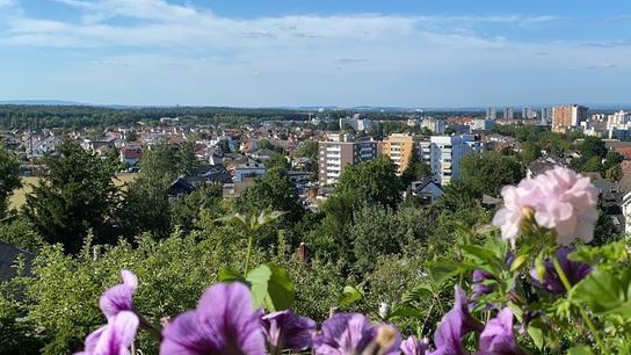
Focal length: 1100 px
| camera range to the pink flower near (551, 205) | 81.4 cm |
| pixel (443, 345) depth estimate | 81.9 cm |
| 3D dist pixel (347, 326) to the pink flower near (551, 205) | 17.6 cm |
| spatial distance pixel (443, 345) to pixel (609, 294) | 12.7 cm |
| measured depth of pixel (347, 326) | 82.0 cm |
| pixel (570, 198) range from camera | 81.5 cm |
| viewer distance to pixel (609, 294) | 79.9 cm |
